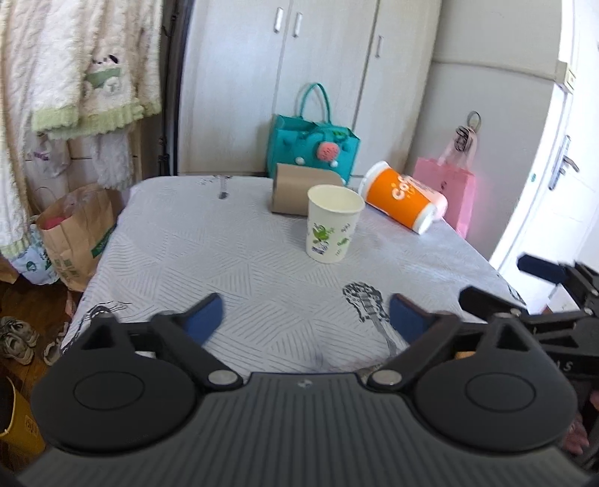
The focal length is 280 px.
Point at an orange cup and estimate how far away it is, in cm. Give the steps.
Position in the image: (399, 200)
Edges: (365, 175), (432, 220)
Apparent size = √((432 − 365)² + (220 − 175)²) = 81 px
True size ≈ 14.5 cm
Depth = focal length × true size ÷ apparent size = 280 × 14.5 ÷ 81 = 50.1 cm
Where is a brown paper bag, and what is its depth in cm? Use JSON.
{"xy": [77, 236], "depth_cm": 70.9}
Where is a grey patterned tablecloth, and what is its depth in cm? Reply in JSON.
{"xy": [225, 255], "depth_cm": 32.5}
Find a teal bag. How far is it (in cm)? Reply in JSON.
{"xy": [313, 148], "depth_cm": 88.3}
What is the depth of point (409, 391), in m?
0.05
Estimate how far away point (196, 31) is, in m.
0.71
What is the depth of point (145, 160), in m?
1.05
